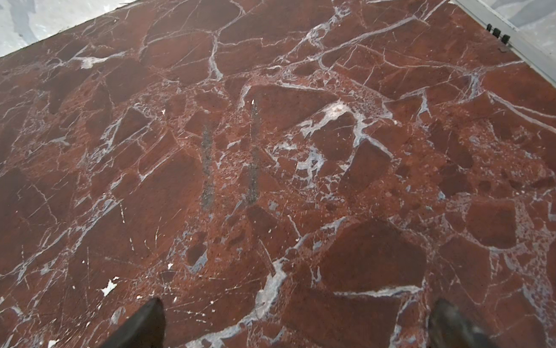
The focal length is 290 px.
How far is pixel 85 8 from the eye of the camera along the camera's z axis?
458 mm

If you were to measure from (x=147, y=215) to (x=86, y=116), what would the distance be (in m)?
0.165

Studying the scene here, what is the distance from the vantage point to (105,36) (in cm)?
41.0

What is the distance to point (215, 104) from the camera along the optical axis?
0.306 meters

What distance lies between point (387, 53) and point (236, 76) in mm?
164

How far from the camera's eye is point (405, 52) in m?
0.278

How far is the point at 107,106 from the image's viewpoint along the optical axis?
0.343 metres

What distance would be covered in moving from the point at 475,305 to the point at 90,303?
11.01 inches

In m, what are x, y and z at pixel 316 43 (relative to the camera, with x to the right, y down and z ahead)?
(0.044, -0.138, 0.311)

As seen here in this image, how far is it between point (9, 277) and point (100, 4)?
15.42 inches

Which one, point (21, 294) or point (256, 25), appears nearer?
point (21, 294)

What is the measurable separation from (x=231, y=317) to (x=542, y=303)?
0.655 feet

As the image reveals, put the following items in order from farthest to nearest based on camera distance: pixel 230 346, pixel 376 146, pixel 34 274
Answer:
pixel 34 274, pixel 376 146, pixel 230 346

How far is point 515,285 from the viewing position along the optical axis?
0.181m

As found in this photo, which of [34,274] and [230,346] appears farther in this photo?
[34,274]

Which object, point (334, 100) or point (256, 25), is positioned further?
point (256, 25)

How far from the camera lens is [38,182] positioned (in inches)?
12.39

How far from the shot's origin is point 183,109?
31.4 cm

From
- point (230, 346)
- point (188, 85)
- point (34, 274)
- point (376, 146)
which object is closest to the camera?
point (230, 346)

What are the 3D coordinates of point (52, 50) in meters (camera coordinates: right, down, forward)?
(-0.327, -0.171, 0.423)

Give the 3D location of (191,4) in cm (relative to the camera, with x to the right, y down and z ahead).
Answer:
(-12.3, -22.8, 39.9)

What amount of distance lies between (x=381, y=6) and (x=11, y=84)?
50.1cm

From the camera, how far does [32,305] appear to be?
10.07 inches
